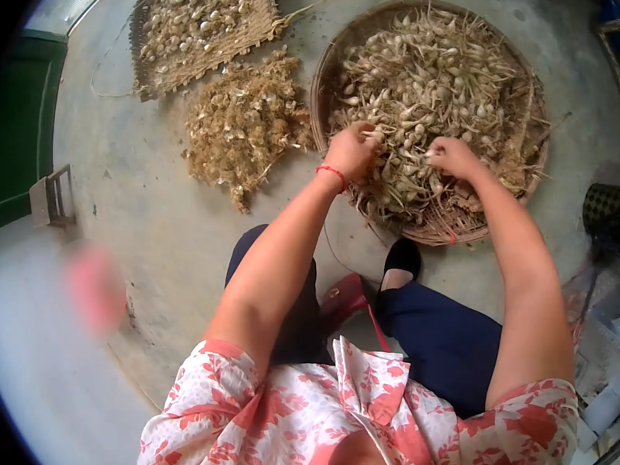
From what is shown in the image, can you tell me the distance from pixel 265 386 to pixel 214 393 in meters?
0.066

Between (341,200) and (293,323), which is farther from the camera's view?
(341,200)

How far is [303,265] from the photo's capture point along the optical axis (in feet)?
1.065

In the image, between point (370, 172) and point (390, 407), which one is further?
point (370, 172)

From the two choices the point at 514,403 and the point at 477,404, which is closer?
the point at 514,403

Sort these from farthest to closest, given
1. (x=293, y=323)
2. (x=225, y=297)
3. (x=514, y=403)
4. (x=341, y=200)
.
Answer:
(x=341, y=200), (x=293, y=323), (x=225, y=297), (x=514, y=403)

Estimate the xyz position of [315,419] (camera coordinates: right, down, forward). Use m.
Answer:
(-0.003, 0.163, 0.179)

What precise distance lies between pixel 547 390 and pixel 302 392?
23.3cm

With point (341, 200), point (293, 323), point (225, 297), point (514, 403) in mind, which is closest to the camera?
point (514, 403)

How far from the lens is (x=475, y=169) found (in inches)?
13.53

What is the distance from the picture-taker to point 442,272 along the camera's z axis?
1.948 ft

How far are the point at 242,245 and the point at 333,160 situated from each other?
0.626ft

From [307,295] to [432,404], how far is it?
290 millimetres

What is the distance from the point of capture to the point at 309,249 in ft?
1.094

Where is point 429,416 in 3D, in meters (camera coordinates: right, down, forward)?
(0.104, 0.177, 0.174)

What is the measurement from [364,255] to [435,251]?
0.184m

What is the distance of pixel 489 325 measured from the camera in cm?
24.1

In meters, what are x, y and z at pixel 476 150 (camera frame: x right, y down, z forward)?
(0.379, -0.196, 0.474)

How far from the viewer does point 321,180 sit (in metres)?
0.337

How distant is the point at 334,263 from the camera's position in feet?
1.995

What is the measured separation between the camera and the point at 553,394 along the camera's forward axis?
98 millimetres

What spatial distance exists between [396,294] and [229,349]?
1.322 feet

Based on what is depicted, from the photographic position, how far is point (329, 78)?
493 millimetres
